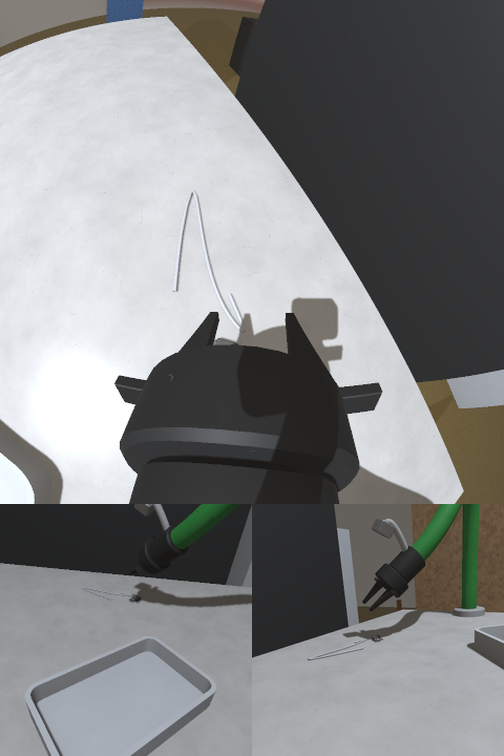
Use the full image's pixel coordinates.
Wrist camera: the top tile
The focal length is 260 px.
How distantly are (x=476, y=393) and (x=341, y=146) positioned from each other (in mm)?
1411

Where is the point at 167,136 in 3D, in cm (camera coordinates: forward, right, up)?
(29.4, -11.0, 14.5)

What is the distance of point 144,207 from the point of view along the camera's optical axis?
0.24 metres

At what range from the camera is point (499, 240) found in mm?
327

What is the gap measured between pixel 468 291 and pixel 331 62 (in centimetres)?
65.7

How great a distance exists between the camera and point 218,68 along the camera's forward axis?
175.0 centimetres

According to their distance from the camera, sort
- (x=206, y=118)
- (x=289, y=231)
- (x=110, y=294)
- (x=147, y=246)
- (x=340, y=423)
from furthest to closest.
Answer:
(x=206, y=118) > (x=289, y=231) > (x=147, y=246) > (x=110, y=294) > (x=340, y=423)

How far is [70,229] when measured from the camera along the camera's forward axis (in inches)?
8.43

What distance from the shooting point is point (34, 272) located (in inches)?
7.32

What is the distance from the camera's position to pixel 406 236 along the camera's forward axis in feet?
1.75

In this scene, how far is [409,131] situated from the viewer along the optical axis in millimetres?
433

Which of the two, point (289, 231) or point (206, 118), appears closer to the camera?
point (289, 231)

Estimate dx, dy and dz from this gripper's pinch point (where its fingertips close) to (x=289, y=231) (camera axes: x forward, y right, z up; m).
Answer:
(0.129, 0.040, 0.059)

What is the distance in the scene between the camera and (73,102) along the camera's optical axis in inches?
11.40

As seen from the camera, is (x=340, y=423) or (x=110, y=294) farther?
(x=110, y=294)

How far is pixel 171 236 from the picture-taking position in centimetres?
23.8

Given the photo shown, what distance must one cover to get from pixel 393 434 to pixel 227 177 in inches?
13.42

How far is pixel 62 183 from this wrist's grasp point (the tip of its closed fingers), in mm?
260

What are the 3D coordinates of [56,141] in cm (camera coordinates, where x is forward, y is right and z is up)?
(25.3, -26.3, 14.5)

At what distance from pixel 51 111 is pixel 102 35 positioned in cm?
37.6

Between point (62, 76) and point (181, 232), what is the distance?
440 millimetres

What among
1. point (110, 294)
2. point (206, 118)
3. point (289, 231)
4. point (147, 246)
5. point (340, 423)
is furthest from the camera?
point (206, 118)

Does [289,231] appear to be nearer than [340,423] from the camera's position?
No

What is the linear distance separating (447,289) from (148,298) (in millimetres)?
596

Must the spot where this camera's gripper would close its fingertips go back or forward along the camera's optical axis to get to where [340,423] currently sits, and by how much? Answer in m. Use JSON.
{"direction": "back", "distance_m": 0.089}

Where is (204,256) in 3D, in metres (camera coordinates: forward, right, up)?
(0.238, -0.045, -0.004)

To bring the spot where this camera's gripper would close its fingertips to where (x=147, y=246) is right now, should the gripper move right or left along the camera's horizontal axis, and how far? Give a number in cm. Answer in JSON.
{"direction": "left", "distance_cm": 9.8}
